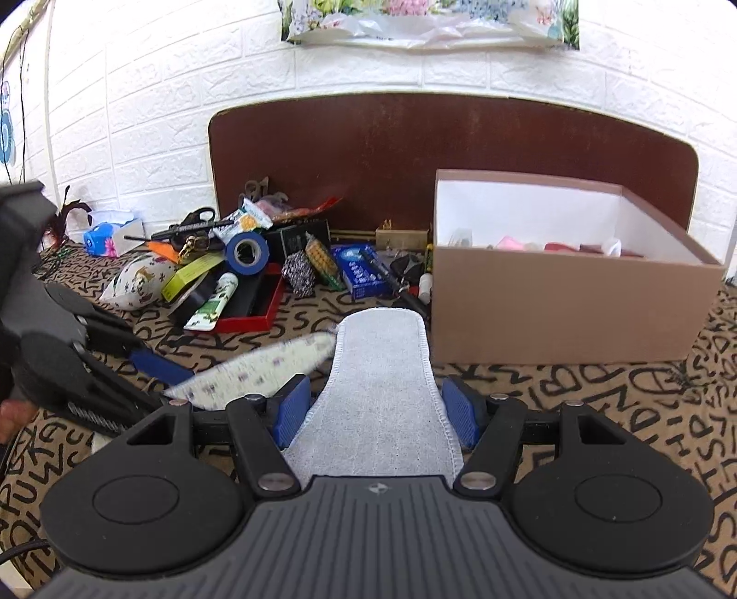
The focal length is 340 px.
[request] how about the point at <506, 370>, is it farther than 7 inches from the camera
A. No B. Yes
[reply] B. Yes
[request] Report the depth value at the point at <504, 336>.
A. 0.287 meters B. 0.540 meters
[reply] A. 0.287 meters
